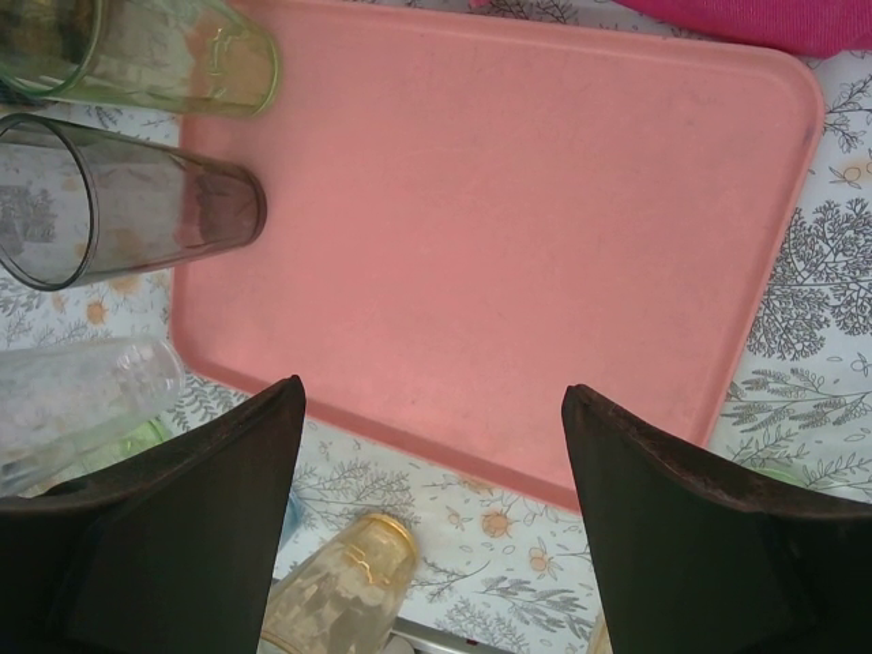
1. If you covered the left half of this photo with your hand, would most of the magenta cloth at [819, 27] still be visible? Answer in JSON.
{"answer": "yes"}
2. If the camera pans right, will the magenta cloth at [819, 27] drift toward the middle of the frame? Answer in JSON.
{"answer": "yes"}
